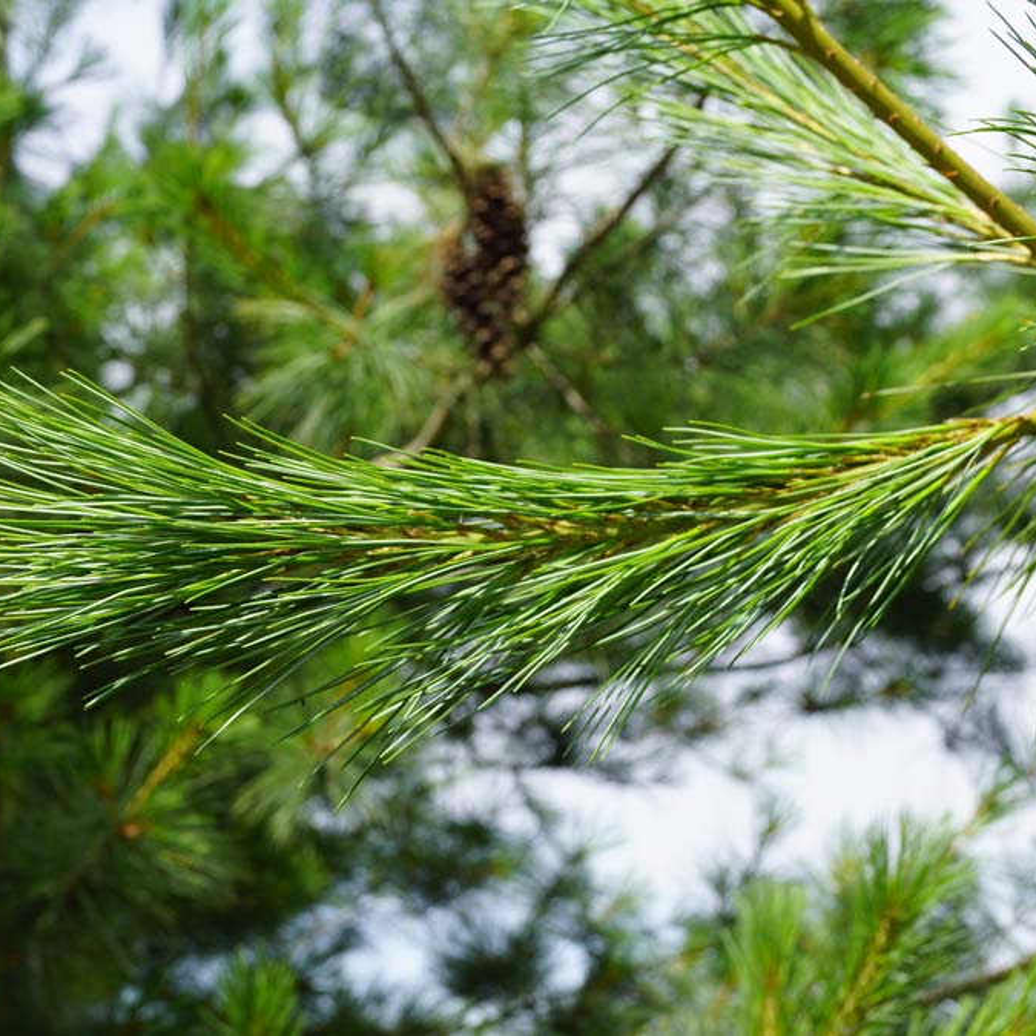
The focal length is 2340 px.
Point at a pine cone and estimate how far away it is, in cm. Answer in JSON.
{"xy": [488, 266], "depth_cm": 125.2}
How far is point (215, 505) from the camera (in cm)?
66.2
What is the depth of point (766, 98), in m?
0.789
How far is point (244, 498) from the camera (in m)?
0.665
